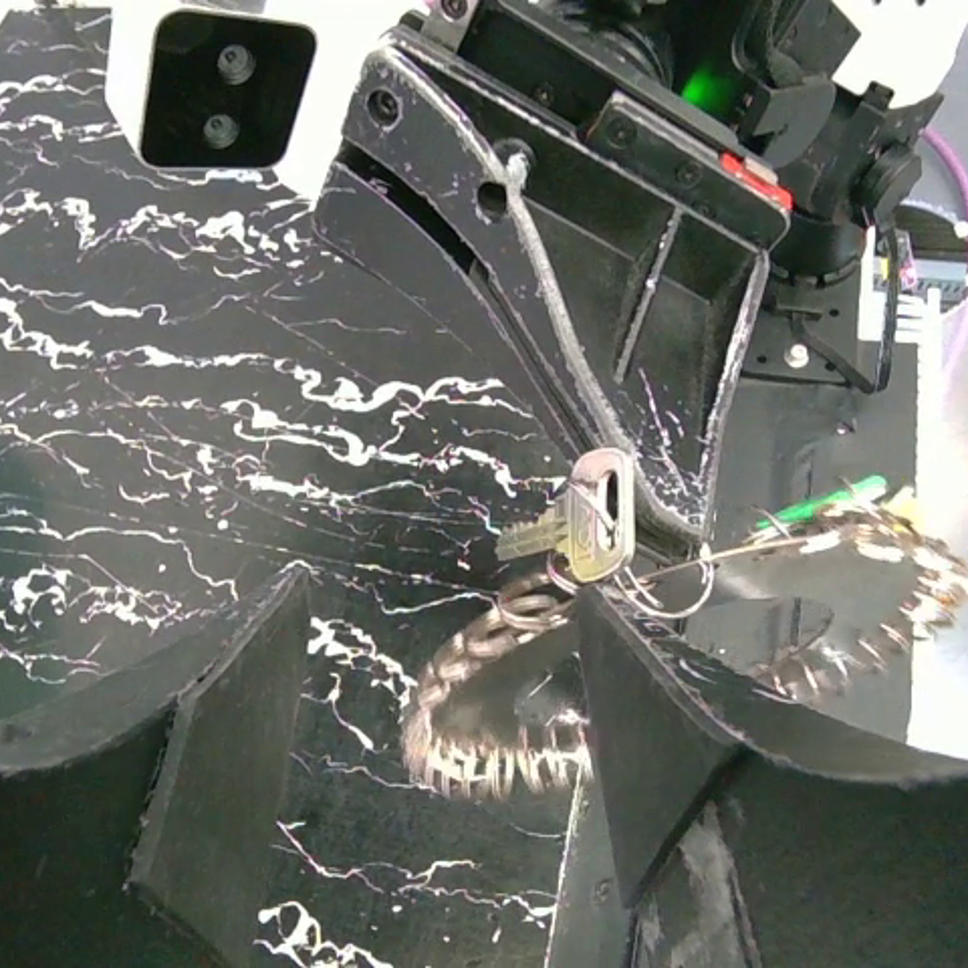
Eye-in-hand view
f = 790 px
forward distance from the fingertips along the gripper's axis to the grey key near (585, 525) = 1cm
L/R of the grey key near (585, 525) w.r.t. gripper = Right
